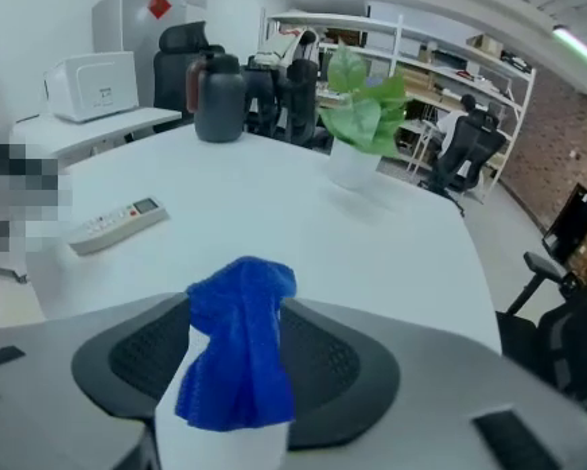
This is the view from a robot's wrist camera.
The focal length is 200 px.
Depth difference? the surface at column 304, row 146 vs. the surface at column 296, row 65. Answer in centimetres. 42.1 centimeters
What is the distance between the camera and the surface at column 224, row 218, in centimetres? 26.5 centimeters
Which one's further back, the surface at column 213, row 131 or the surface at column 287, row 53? the surface at column 287, row 53
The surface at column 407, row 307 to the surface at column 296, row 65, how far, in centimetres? 147.3 centimeters
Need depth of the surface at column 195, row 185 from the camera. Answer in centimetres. 30.6 centimeters
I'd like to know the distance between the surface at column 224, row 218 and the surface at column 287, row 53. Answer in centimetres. 131.0 centimeters
